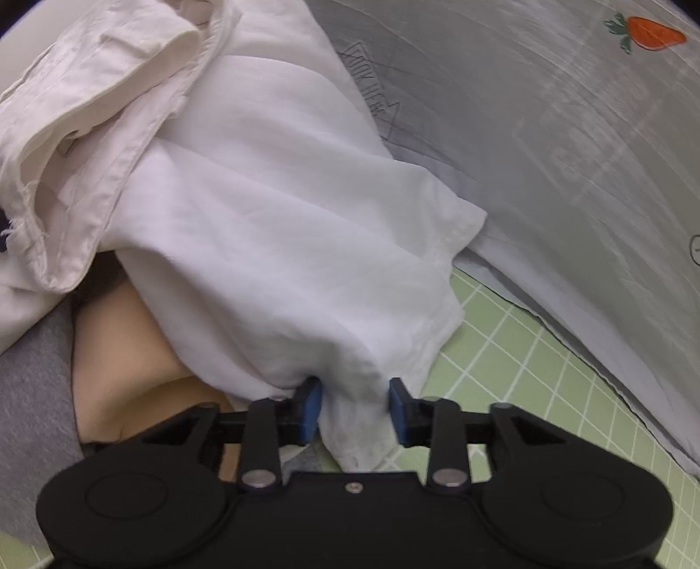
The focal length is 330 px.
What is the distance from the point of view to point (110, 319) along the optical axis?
0.360 ft

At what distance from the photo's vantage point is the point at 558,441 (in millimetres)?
65

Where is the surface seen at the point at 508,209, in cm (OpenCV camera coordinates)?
(14.7, -9.2, 28.3)

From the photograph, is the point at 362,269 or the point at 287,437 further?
the point at 362,269

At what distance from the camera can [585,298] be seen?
25.4 centimetres

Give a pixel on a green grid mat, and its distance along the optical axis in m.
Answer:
(503,372), 0.238 m

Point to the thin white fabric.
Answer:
[285,219]

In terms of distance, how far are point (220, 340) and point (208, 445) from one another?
0.146ft

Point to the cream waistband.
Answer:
(88, 109)

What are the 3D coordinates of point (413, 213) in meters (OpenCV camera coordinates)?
(0.046, -0.075, 0.260)

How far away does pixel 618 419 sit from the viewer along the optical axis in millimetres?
221

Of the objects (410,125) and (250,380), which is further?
(410,125)

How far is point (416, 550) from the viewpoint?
0.125ft

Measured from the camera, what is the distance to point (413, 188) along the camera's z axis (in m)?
0.26

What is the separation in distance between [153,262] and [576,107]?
11.68 inches

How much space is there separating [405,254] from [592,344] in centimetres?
21.8

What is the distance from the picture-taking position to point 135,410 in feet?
0.38

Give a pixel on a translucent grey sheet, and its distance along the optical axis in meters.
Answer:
(569, 131), 0.197 meters

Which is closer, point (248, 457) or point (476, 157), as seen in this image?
point (248, 457)

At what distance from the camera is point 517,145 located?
0.794 feet

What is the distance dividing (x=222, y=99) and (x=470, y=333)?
0.24 meters
